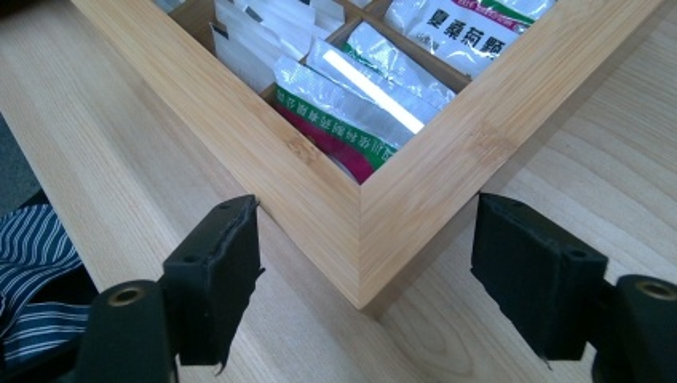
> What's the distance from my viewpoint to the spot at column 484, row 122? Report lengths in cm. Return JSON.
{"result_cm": 9.8}
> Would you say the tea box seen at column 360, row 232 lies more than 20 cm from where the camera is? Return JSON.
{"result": false}
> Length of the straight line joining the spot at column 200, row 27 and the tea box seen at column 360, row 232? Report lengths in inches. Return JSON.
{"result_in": 5.2}
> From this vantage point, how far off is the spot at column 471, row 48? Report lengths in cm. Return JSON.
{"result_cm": 13.1}
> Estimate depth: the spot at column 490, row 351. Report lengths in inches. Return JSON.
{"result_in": 6.0}
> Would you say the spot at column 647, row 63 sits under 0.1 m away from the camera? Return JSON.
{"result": false}
